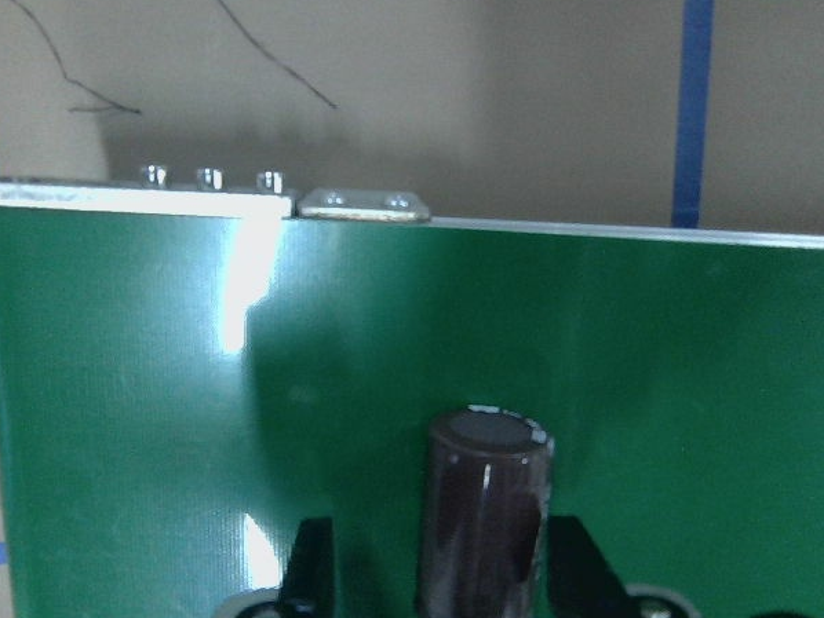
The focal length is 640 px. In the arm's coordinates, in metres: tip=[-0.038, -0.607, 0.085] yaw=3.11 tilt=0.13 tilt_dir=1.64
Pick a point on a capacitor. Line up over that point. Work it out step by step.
Capacitor: pixel (484, 530)
Going straight down, the gripper lands at: (437, 551)
Error right in the picture ≈ 0.010 m
Error up in the picture ≈ 0.014 m
Picture right, in the arm's axes = (cos(yaw), sin(yaw)) = (cos(3.11), sin(3.11)) = (-1.000, 0.032)
Picture up, in the arm's axes = (-sin(yaw), cos(yaw)) = (-0.032, -1.000)
Move = error right × picture right + error up × picture up = 0.010 × (-1.000, 0.032) + 0.014 × (-0.032, -1.000) = (-0.010, -0.014) m
New position = tip + move = (-0.038, -0.607) + (-0.010, -0.014) = (-0.048, -0.621) m
Length of the move = √((-0.010)² + (-0.014)²) = 0.017 m
Lined up already (within 0.02 m)? 0.017 < 0.02, so yes
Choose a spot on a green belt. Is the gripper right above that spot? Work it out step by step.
Green belt: pixel (123, 377)
Going straight down, the gripper lands at: (437, 551)
Error right in the picture ≈ -0.079 m
Error up in the picture ≈ 0.043 m
Picture right, in the arm's axes = (cos(yaw), sin(yaw)) = (cos(3.11), sin(3.11)) = (-1.000, 0.032)
Picture up, in the arm's axes = (-sin(yaw), cos(yaw)) = (-0.032, -1.000)
Move = error right × picture right + error up × picture up = -0.079 × (-1.000, 0.032) + 0.043 × (-0.032, -1.000) = (0.078, -0.046) m
New position = tip + move = (-0.038, -0.607) + (0.078, -0.046) = (0.040, -0.653) m
Length of the move = √(0.078² + (-0.046)²) = 0.091 m
Lined up (within 0.02 m)? 0.091 ≥ 0.02, so no
